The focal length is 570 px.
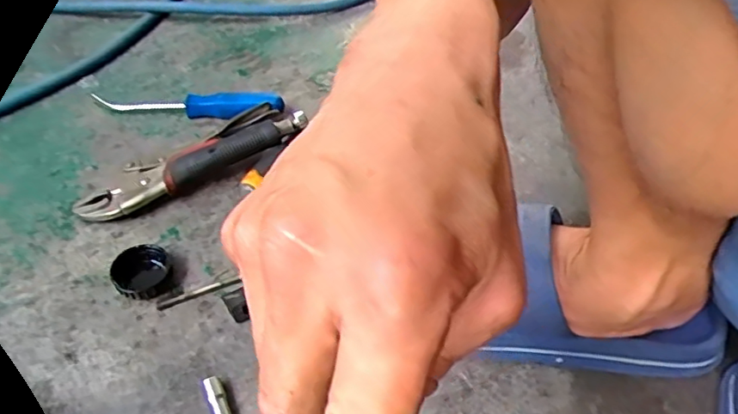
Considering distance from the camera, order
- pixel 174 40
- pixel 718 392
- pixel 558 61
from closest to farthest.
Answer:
pixel 558 61, pixel 718 392, pixel 174 40

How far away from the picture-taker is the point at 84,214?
480 mm

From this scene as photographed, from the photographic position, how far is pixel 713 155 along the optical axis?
0.187 metres

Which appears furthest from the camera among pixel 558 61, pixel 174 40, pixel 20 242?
pixel 174 40

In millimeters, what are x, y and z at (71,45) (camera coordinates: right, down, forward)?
(-355, -193, 677)

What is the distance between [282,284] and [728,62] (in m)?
0.139

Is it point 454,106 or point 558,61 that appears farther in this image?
point 558,61

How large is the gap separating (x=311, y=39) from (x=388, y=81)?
22.73 inches

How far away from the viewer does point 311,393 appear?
14.7cm

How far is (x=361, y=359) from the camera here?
13.2 centimetres

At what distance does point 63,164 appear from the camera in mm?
533

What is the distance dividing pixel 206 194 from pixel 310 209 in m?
0.407

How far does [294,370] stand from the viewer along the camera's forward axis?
145 mm

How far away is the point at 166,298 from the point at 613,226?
0.327 meters

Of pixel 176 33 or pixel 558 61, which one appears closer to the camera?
pixel 558 61

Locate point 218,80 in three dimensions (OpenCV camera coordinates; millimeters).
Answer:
(-171, -144, 645)

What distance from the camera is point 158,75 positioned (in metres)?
0.640

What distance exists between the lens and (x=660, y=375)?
41.6 cm

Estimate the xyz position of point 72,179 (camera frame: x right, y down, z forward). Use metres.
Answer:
(-0.272, -0.026, 0.520)

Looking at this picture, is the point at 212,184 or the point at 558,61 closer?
the point at 558,61

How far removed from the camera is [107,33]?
26.66 inches

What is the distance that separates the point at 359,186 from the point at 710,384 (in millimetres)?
397

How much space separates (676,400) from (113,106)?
573mm
